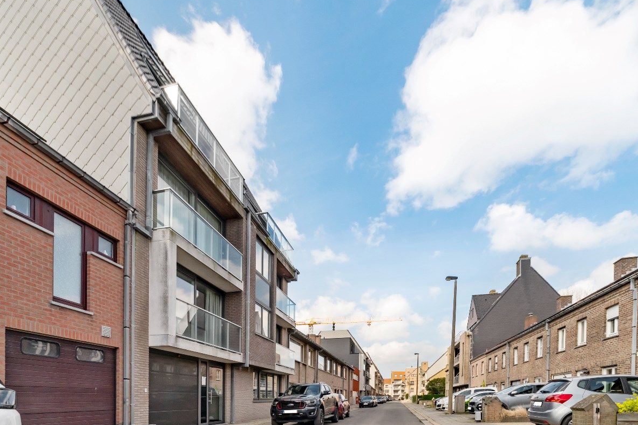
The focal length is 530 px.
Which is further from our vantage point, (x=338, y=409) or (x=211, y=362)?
(x=338, y=409)

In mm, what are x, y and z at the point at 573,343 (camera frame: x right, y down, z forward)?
(10897, 5610, 22877)

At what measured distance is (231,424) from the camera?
60.9ft

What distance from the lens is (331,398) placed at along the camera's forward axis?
20.4 meters

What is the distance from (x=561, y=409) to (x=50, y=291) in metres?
11.5

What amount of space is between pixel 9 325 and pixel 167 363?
262 inches

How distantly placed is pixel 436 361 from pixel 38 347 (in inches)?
2775

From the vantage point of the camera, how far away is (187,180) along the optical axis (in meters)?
17.3

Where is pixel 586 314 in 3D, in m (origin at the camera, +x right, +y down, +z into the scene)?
(10.68, 4.06, 21.27)

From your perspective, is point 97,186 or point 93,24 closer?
point 97,186

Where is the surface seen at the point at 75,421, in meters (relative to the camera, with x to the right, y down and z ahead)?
(-4.79, 4.10, 10.49)

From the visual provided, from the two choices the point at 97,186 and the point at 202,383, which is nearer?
the point at 97,186

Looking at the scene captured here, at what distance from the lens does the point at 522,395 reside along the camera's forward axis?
21111 millimetres

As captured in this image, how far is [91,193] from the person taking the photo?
11453mm

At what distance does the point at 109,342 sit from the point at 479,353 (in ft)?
135

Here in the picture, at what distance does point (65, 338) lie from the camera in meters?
10.4

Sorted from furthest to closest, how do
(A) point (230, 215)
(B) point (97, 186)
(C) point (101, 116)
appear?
(A) point (230, 215) > (C) point (101, 116) > (B) point (97, 186)

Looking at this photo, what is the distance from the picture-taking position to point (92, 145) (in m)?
13.6

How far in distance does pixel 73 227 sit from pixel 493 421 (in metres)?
15.2

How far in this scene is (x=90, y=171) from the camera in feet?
44.1

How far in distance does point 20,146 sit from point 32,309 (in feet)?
9.52

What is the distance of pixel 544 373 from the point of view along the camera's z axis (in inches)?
1063

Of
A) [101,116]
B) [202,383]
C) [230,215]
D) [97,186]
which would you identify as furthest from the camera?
[230,215]
